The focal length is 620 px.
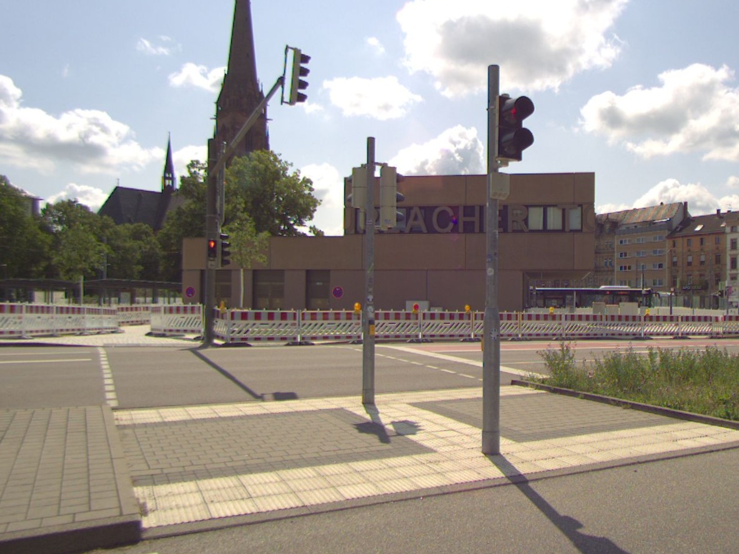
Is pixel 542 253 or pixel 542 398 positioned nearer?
pixel 542 398

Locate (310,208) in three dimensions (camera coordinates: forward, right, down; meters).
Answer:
(81.43, -7.30, -8.50)

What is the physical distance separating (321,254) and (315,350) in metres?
18.0

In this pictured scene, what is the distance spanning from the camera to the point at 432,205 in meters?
31.7

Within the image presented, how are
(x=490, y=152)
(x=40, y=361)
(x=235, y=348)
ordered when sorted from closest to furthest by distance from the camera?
(x=490, y=152) → (x=40, y=361) → (x=235, y=348)

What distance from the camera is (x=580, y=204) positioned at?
29356 millimetres

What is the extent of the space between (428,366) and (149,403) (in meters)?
5.49

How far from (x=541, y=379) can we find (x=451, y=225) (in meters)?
21.9

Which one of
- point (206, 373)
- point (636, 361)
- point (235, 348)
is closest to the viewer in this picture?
point (636, 361)

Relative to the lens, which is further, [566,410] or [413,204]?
[413,204]

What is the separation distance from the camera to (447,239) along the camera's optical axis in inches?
1229

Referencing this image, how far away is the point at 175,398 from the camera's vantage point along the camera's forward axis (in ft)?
28.8

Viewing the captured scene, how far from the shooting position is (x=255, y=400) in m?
8.44

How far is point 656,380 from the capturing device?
894 cm

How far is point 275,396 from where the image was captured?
8919 mm

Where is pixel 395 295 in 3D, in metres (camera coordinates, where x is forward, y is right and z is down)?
(31.89, 1.41, 0.88)

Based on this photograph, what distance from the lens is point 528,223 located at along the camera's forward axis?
99.4 feet

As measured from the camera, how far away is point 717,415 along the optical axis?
6.56m

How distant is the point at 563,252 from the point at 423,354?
55.9ft

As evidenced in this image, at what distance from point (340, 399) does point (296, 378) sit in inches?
98.9

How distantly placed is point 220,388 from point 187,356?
445 centimetres

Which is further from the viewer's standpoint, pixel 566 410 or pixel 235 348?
pixel 235 348

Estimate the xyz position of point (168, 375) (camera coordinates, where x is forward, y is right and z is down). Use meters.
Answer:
(10.89, -3.30, 1.59)
